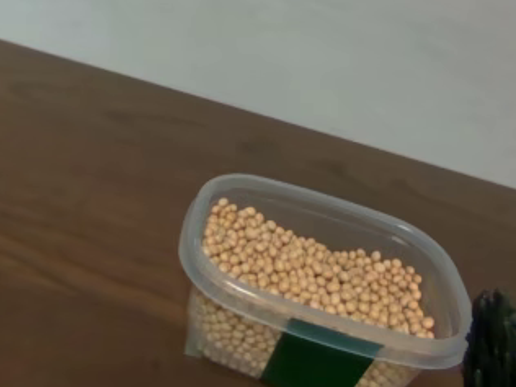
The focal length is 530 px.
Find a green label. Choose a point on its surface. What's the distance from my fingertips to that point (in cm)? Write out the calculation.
Where the fingertips would meet: at (189, 366), depth ≈ 9.5 cm
Green label: at (314, 371), depth ≈ 27.6 cm
Forward = object depth - fingertip depth = 27.6 - 9.5 = 18.1 cm
Right of the fingertips ≈ 6.5 cm
Down from the fingertips ≈ 6.9 cm
Straight-line distance = sqrt(forward^2 + right^2 + down^2) = sqrt(18.1^2 + 6.5^2 + 6.9^2) = 20.4 cm
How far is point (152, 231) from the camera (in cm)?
38.7
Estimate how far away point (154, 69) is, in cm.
60.7
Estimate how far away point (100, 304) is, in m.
0.319
